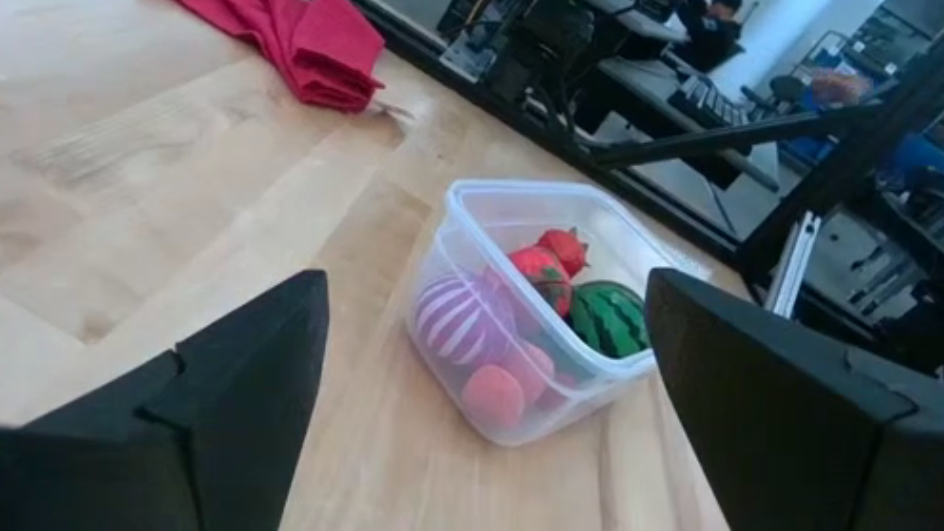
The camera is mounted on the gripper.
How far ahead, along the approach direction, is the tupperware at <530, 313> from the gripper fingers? ~13.9 centimeters
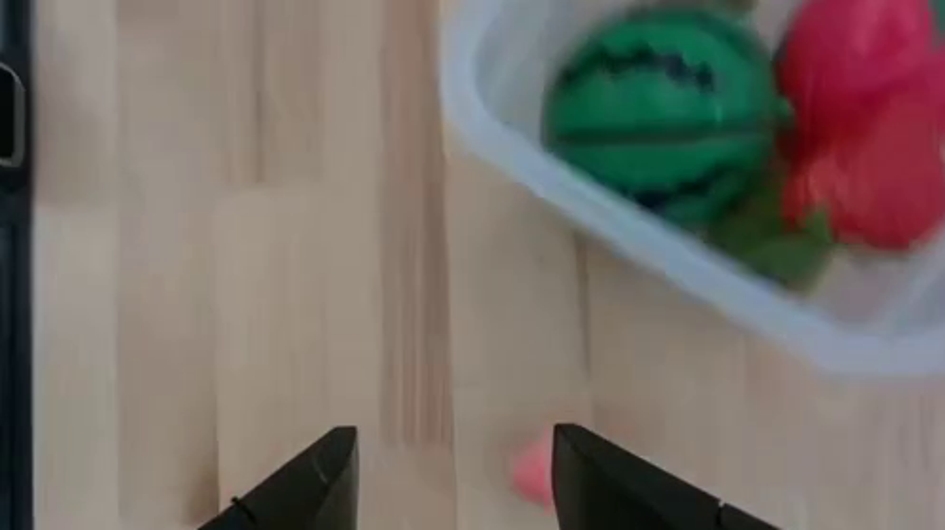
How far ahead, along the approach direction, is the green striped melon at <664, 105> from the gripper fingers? ~5.6 centimeters
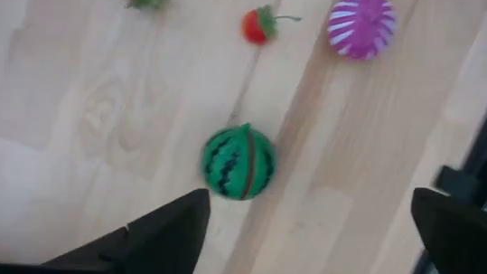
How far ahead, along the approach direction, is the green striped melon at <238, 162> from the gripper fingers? ~11.0 centimeters
